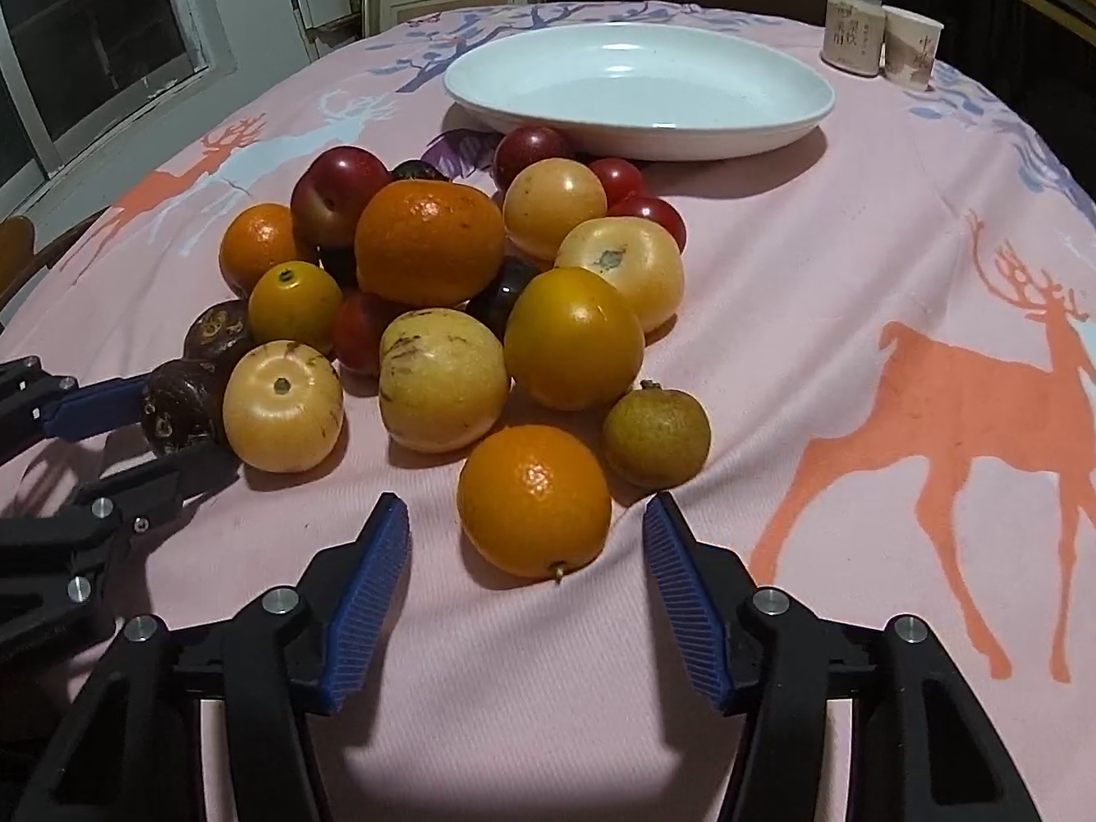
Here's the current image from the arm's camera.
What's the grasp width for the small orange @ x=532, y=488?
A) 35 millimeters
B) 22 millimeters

A

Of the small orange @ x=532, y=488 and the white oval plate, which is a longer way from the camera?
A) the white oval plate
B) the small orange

A

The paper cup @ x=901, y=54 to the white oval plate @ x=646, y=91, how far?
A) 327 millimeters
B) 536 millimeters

A

